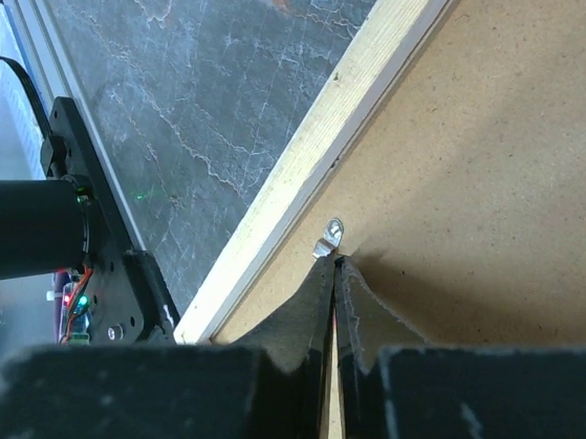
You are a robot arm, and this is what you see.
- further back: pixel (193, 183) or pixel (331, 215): pixel (193, 183)
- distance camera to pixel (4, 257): 0.279 metres
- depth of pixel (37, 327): 0.457 metres
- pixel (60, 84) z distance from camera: 0.379 metres
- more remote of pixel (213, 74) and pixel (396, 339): pixel (213, 74)
